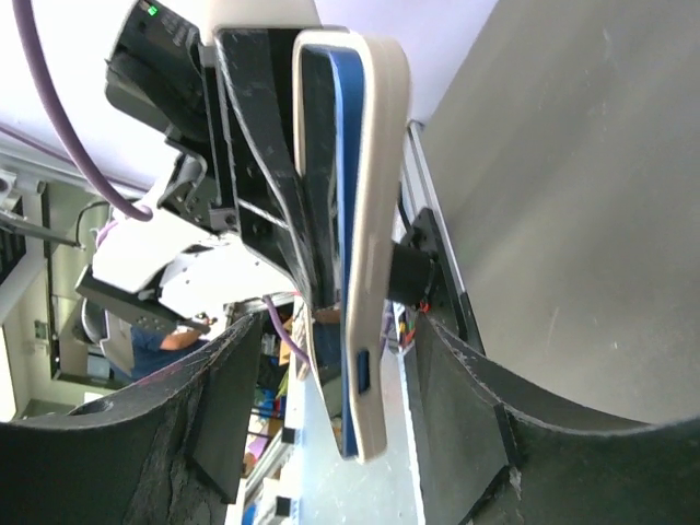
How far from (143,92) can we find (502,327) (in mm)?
301

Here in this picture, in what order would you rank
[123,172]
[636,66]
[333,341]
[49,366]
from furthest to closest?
[49,366], [123,172], [636,66], [333,341]

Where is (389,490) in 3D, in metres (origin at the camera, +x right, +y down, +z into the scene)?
(0.040, 0.225, 0.427)

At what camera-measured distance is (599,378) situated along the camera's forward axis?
0.249 metres

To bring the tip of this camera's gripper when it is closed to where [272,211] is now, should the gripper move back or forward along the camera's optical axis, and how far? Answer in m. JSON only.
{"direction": "forward", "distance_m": 0.051}

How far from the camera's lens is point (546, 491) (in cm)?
5.8

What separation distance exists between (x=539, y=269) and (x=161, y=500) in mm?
309

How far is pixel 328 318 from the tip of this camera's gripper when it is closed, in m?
0.021

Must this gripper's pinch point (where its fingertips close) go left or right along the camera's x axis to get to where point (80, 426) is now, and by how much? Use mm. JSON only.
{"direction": "left", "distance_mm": 33}

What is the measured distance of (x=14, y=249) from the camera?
391.2 cm

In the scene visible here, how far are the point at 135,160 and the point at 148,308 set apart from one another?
12.33 inches

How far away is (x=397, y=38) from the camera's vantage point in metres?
0.573

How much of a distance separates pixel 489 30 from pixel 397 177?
1.623ft

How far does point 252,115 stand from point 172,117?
0.111 metres

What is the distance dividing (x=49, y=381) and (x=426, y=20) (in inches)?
200.63

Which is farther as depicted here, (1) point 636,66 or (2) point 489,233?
(2) point 489,233

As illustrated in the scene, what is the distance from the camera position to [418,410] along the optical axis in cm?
41.3

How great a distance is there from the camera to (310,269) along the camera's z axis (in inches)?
6.36

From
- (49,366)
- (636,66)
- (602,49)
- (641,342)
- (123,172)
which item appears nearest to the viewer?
(641,342)

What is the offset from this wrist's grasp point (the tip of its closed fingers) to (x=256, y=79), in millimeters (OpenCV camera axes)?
(-36, -100, 32)

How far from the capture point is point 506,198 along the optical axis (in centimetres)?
38.4

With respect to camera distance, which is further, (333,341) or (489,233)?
(489,233)

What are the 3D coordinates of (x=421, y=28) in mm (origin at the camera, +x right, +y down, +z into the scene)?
(95, -314, 563)

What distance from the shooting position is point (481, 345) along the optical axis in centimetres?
36.2

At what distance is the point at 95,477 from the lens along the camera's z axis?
0.053 meters

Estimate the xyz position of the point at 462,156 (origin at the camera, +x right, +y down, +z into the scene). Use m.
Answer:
(0.127, -0.124, 0.484)

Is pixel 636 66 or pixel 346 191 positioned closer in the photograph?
pixel 346 191
